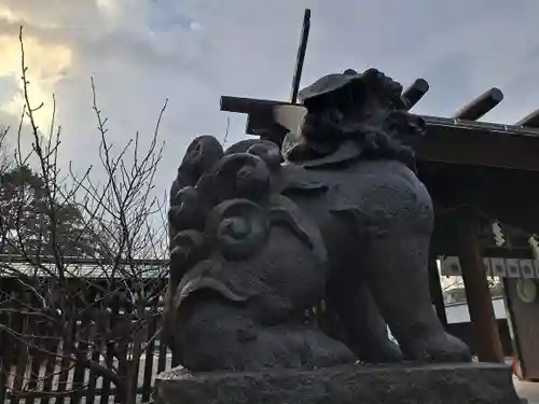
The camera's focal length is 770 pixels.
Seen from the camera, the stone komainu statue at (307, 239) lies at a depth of 103.0 inches.
